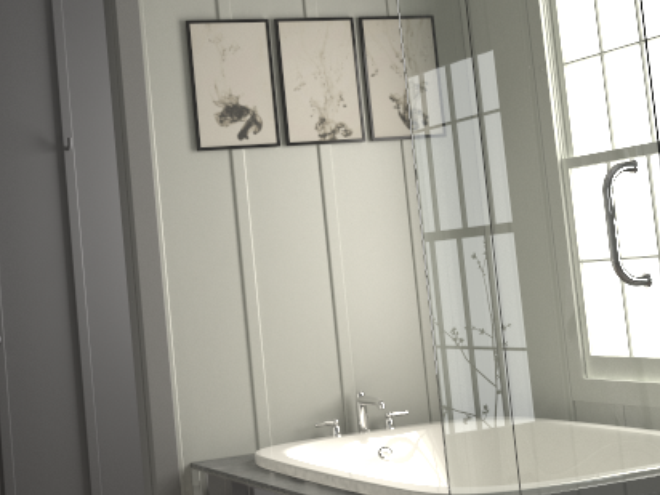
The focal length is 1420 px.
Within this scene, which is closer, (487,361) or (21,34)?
(487,361)

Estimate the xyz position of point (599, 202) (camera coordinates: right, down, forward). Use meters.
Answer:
(0.51, -0.09, 2.71)

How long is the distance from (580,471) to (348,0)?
8.92ft

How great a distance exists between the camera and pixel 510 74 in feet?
9.66

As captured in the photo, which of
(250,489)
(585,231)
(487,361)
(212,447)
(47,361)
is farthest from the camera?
(47,361)

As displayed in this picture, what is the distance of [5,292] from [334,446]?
5.86 ft

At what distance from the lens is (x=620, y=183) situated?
2.65 m

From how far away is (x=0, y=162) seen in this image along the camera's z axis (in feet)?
19.4

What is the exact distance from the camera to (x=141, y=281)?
477cm

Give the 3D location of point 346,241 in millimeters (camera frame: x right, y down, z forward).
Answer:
(58, -25, 5125)

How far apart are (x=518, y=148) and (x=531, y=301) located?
316 mm

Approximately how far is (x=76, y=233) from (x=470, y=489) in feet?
10.4

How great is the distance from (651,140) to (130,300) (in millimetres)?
2632

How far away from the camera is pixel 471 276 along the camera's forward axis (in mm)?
3158

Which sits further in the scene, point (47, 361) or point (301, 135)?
point (47, 361)

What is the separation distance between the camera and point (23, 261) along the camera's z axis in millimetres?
5938

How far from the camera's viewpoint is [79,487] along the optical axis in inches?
236

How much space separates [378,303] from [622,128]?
2599mm

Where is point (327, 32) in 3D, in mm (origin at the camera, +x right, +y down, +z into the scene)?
(-8, -782, 5121)

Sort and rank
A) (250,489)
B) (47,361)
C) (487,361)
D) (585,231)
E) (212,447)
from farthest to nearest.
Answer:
(47,361) > (212,447) > (250,489) > (487,361) > (585,231)

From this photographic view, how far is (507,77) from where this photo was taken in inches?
116

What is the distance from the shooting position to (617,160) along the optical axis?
2648 millimetres
